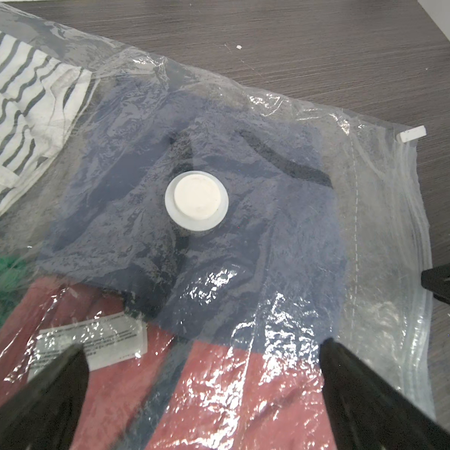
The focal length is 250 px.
Question: Which way does the red garment seen at 242,393 have to go in the picture to reach the white valve? Up or down?
Answer: up

Question: Suppose the fingers open to 4 cm. Is the white valve too wide to slip between them? True or false?
Answer: true

